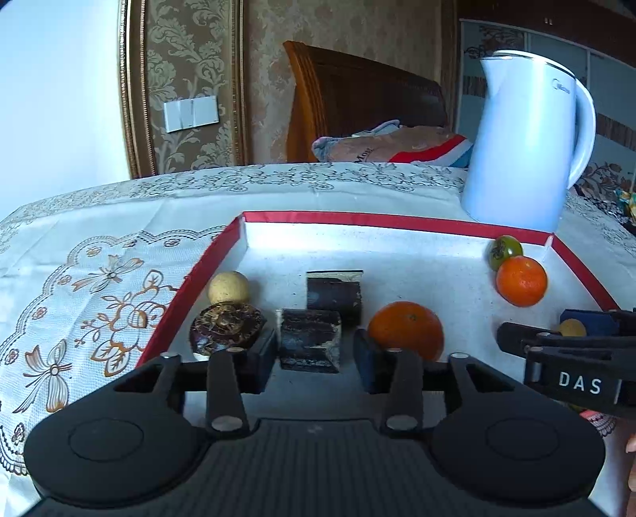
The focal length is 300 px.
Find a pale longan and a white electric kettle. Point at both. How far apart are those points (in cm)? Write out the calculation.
Pale longan: at (229, 287), depth ≈ 17.8 cm
White electric kettle: at (525, 140), depth ≈ 25.8 cm
Offset in the image plane ≈ 33.5 cm
Depth offset = 25.8 − 17.8 = 8.0 cm
Total distance = √(offset in the image plane² + depth offset²) = √(33.5² + 8.0²) = 34.4 cm
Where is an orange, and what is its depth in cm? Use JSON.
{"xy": [405, 328], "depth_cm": 13.7}
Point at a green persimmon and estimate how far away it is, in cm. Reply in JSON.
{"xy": [504, 249], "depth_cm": 21.5}
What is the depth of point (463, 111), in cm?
288.7
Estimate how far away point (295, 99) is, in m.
1.01
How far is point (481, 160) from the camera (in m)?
0.31
